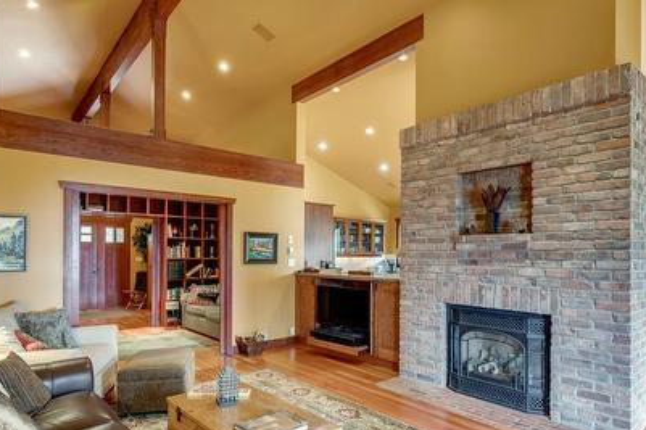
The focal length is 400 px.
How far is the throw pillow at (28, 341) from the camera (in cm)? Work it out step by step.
Endpoints: (14, 332), (45, 348)
Real size ~ 30.4 cm
Size in pixels = sqrt((45 - 14)**2 + (348 - 332)**2) = 35 px
Depth = focal length * real size / size in pixels = 400 * 30.4 / 35 = 347.4 cm
